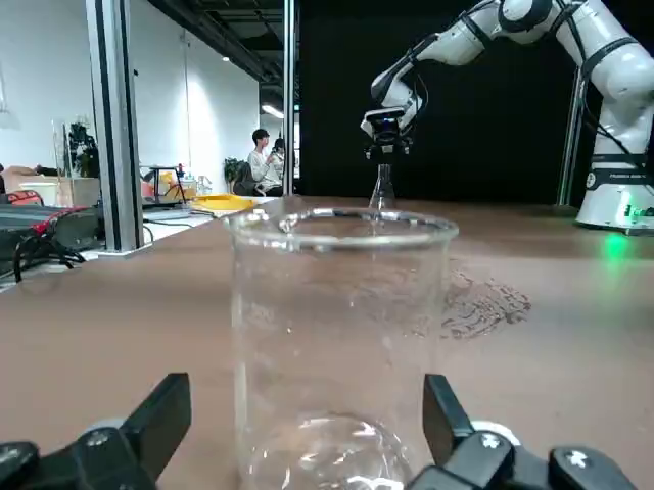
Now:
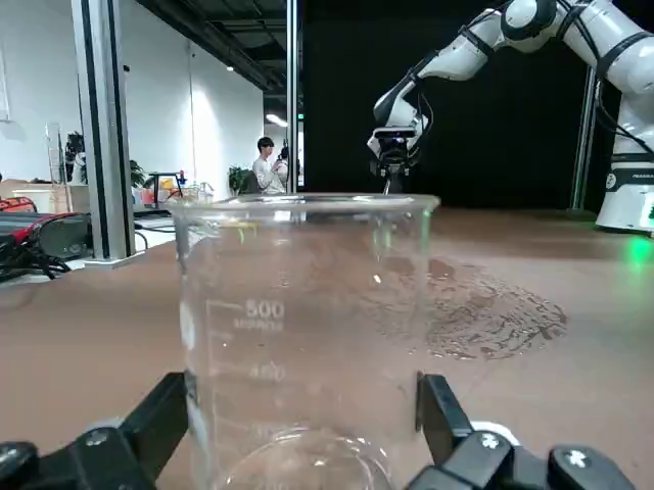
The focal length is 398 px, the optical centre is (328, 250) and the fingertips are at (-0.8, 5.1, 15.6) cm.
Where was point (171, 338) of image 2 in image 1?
[186, 326]
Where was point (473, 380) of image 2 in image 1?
[443, 356]
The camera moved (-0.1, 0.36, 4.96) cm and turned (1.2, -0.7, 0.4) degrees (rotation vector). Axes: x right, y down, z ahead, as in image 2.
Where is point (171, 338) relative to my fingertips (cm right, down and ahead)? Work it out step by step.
Same point in image 1: (186, 326)
Lens distortion: small, but the point shifts too little to triangulate reliably
Depth ≈ 31.4 cm
Right of the camera = (x − centre x) × depth ÷ focal length = (171 − 328) × 31.4 ÷ 398 = -12.4 cm
Down from the camera = (y − centre y) × depth ÷ focal length = (338 − 250) × 31.4 ÷ 398 = 6.9 cm
From the fingertips = (right, down, depth) − fingertips = (-12.4, 6.9, 31.4) − (-0.8, 5.1, 15.6) = (-11.6, 1.8, 15.8) cm
Between the fingers? no
